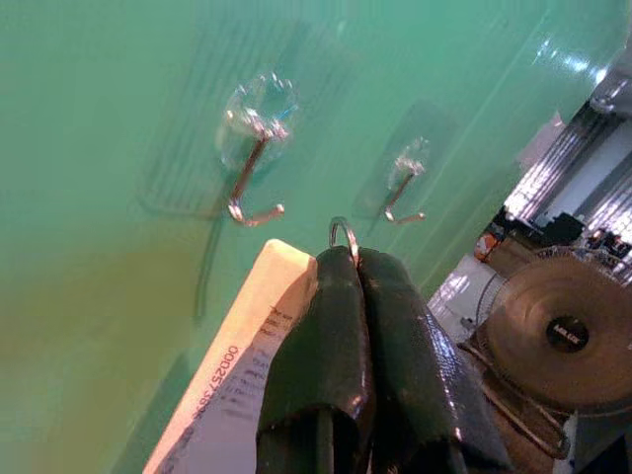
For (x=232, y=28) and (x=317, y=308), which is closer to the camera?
(x=317, y=308)

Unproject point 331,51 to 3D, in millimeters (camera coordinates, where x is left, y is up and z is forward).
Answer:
(-4, 68, 147)

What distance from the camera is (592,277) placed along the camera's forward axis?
3.128 feet

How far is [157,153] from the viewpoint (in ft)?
0.410

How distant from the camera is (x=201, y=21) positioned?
4.31 inches

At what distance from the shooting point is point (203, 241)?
16.1 cm

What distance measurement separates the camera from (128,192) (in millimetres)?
126

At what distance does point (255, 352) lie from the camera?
0.324ft

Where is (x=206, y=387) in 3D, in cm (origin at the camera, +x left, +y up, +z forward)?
(2.8, -3.8, 10.1)

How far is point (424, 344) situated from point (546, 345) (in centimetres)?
113.0

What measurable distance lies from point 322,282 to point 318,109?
0.329 ft

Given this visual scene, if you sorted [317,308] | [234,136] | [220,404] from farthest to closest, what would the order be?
[234,136], [220,404], [317,308]

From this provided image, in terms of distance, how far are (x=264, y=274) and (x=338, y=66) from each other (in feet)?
0.301

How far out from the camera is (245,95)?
134 millimetres

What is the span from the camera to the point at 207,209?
0.152m

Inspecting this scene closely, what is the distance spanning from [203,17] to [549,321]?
1.125 m
